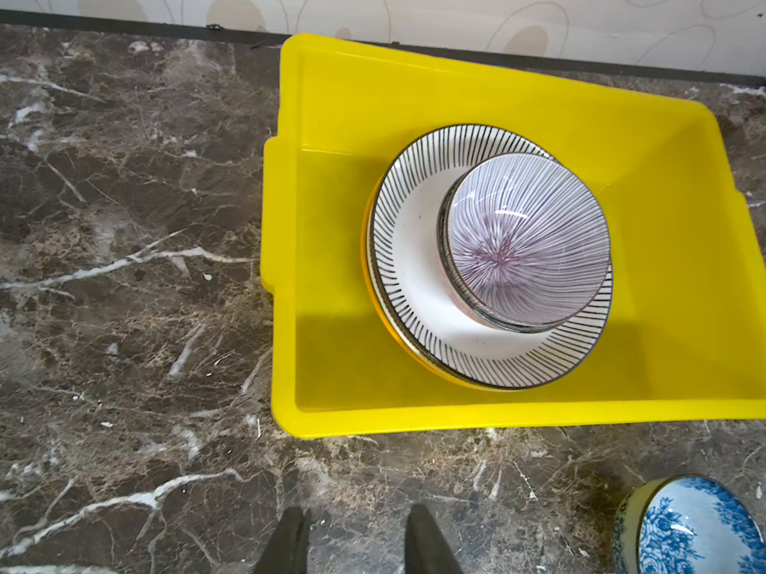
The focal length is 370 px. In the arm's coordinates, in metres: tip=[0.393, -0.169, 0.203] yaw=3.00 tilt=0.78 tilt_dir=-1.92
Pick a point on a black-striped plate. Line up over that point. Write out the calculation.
Black-striped plate: at (488, 358)
Where the gripper would land: (301, 471)
Offset right in the picture ~ 0.137 m
Offset up in the picture ~ 0.076 m
Picture right, in the arm's axes = (cos(yaw), sin(yaw)) = (cos(3.00), sin(3.00)) = (-0.990, 0.141)
Picture up, in the arm's axes = (-sin(yaw), cos(yaw)) = (-0.141, -0.990)
Move = offset right * picture right + offset up * picture up = 0.137 * (-0.990, 0.141) + 0.076 * (-0.141, -0.990) = (-0.146, -0.056) m
Goal = tip + move = (0.393, -0.169) + (-0.146, -0.056) = (0.247, -0.225) m
Distance to move = sqrt((-0.146)**2 + (-0.056)**2) = 0.156 m
Lined up already (within 0.02 m)? 0.156 >= 0.02, so no
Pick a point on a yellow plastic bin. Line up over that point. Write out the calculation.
Yellow plastic bin: at (688, 356)
Where the gripper would land: (301, 471)
Offset right in the picture ~ 0.325 m
Offset up in the picture ~ 0.083 m
Picture right, in the arm's axes = (cos(yaw), sin(yaw)) = (cos(3.00), sin(3.00)) = (-0.990, 0.141)
Picture up, in the arm's axes = (-sin(yaw), cos(yaw)) = (-0.141, -0.990)
Move = offset right * picture right + offset up * picture up = 0.325 * (-0.990, 0.141) + 0.083 * (-0.141, -0.990) = (-0.333, -0.036) m
Goal = tip + move = (0.393, -0.169) + (-0.333, -0.036) = (0.060, -0.205) m
Distance to move = sqrt((-0.333)**2 + (-0.036)**2) = 0.335 m
Lined up already (within 0.02 m)? 0.335 >= 0.02, so no
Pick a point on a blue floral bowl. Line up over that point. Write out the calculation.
Blue floral bowl: at (692, 558)
Where the gripper would land: (301, 471)
Offset right in the picture ~ 0.321 m
Offset up in the picture ~ -0.070 m
Picture right, in the arm's axes = (cos(yaw), sin(yaw)) = (cos(3.00), sin(3.00)) = (-0.990, 0.141)
Picture up, in the arm's axes = (-sin(yaw), cos(yaw)) = (-0.141, -0.990)
Move = offset right * picture right + offset up * picture up = 0.321 * (-0.990, 0.141) + (-0.070) * (-0.141, -0.990) = (-0.308, 0.115) m
Goal = tip + move = (0.393, -0.169) + (-0.308, 0.115) = (0.085, -0.054) m
Distance to move = sqrt((-0.308)**2 + 0.115**2) = 0.329 m
Lined up already (within 0.02 m)? 0.329 >= 0.02, so no
